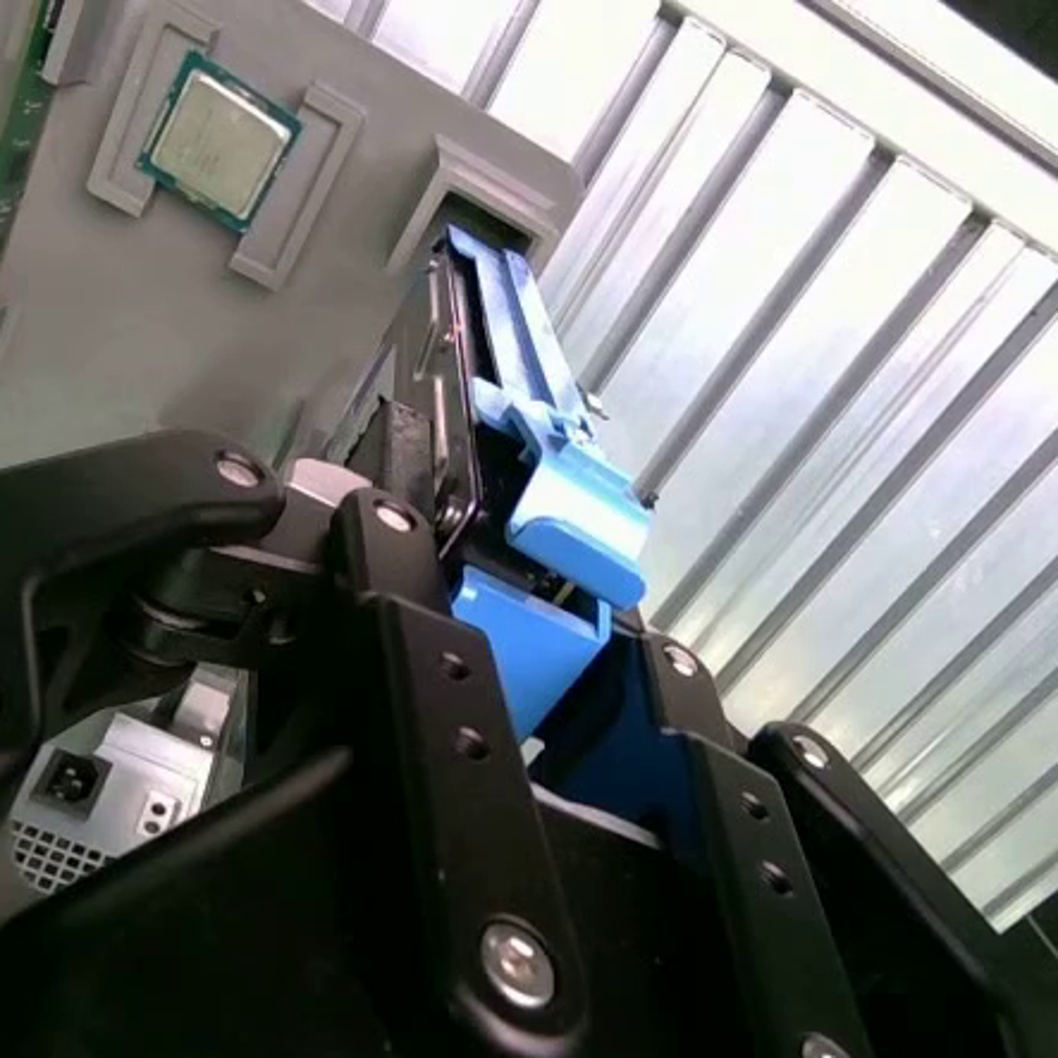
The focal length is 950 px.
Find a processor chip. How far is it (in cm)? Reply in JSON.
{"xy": [223, 137], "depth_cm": 27.3}
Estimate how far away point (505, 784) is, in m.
0.079
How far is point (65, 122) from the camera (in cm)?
28.4
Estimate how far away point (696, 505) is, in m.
0.352
